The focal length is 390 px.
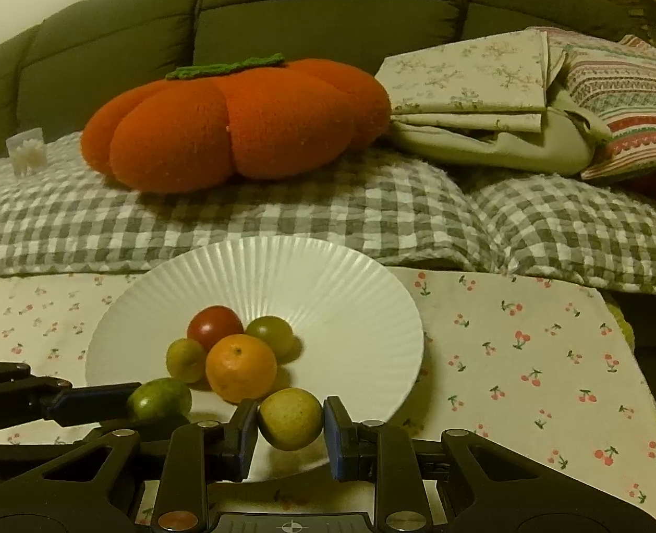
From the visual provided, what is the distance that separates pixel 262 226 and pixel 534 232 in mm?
256

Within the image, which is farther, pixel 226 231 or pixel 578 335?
pixel 226 231

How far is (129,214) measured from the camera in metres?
0.361

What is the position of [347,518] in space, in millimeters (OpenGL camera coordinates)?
(4, -41, -55)

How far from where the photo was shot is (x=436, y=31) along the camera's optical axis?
669 millimetres

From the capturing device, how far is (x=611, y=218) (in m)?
0.348

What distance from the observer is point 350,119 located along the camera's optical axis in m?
0.357

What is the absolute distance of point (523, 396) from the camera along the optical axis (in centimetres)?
22.3

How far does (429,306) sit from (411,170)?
0.667 ft

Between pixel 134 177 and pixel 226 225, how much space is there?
3.99 inches

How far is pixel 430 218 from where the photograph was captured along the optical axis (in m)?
0.350

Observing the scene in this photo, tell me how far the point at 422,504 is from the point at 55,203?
0.481 metres

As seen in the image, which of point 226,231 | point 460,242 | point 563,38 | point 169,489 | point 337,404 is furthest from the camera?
point 563,38

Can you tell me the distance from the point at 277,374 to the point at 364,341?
0.060 metres

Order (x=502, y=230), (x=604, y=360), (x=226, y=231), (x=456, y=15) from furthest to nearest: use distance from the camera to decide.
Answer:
(x=456, y=15) → (x=502, y=230) → (x=226, y=231) → (x=604, y=360)

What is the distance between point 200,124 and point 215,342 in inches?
7.78

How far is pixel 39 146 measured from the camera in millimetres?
524

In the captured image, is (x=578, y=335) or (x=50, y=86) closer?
(x=578, y=335)

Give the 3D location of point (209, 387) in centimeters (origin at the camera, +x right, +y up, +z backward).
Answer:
(-7.5, -7.6, -23.0)

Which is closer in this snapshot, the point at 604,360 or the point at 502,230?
the point at 604,360

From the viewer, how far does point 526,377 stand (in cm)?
23.5

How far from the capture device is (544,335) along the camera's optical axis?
26.2 centimetres

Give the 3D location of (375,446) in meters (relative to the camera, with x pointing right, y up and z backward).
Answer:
(0.013, -0.046, -0.092)
